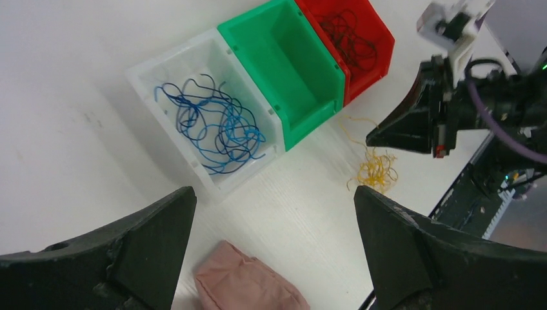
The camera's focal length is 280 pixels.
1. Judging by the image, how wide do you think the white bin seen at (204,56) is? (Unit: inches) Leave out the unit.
4.7
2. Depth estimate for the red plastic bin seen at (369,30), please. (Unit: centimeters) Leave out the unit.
44.7
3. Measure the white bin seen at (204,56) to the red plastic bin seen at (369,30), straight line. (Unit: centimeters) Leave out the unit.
26.8
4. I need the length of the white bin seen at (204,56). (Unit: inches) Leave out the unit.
7.1
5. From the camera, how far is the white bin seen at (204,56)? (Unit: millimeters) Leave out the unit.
364
